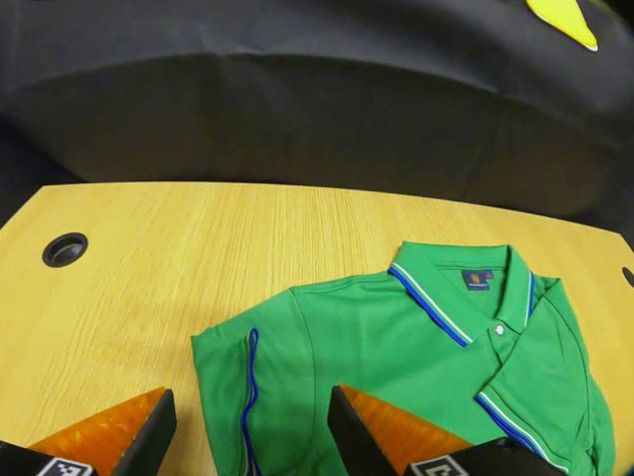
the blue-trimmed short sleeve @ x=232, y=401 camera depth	17 cm
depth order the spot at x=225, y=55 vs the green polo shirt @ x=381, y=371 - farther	the spot at x=225, y=55
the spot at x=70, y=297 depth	21 cm
